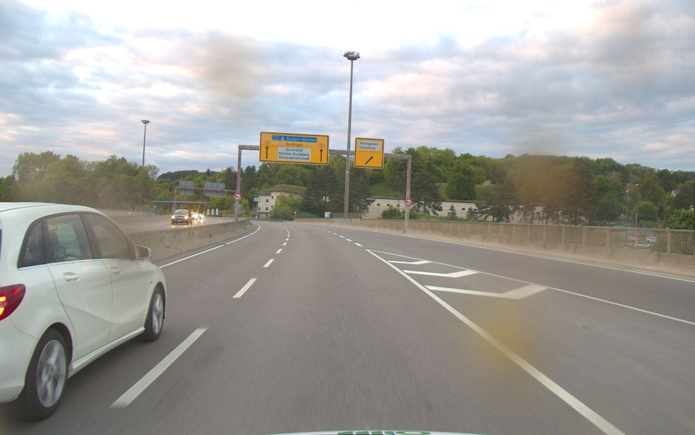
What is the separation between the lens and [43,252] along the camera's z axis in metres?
4.42

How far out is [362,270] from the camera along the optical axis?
15.8m

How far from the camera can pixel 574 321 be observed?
8.69 meters

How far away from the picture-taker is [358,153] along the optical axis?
1950 inches

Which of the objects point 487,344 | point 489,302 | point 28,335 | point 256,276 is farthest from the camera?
point 256,276

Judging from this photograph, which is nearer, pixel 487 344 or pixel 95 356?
pixel 95 356

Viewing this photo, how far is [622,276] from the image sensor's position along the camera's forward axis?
15.3 m

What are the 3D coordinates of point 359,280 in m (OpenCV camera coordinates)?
(0.16, 1.47, 13.70)

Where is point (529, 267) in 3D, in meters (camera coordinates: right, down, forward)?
(5.32, 1.54, 17.63)

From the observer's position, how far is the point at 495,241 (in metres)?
30.9

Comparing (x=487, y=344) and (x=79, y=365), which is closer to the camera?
(x=79, y=365)

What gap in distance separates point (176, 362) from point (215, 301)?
14.1ft

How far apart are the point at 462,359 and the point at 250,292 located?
19.7 ft

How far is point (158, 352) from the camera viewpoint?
6.55 m

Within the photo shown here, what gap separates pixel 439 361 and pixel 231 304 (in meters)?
4.74

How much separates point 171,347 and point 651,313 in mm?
7507

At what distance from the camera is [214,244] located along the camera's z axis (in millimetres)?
26548

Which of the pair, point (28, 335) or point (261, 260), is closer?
point (28, 335)

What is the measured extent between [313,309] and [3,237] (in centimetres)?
601

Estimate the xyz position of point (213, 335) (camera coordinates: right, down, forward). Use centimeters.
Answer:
(-178, 147, 744)

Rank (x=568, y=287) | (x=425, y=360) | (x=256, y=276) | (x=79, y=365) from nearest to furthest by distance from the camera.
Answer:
(x=79, y=365), (x=425, y=360), (x=568, y=287), (x=256, y=276)

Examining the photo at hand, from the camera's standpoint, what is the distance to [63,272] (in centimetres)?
461

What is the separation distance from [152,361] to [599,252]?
18552 mm
